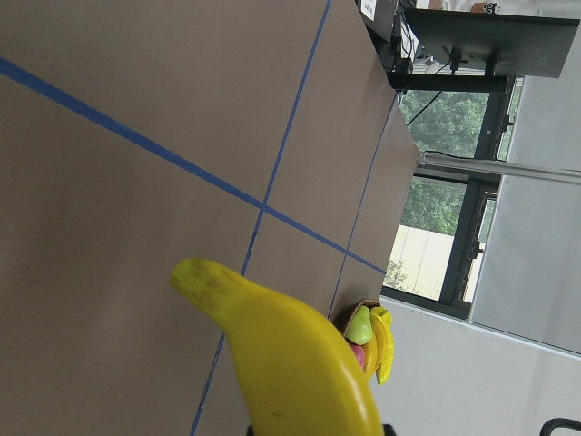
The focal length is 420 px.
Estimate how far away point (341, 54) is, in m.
0.727
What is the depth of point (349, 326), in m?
0.954
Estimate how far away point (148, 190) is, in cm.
41.9
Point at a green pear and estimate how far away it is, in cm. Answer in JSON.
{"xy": [359, 331], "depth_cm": 94.7}
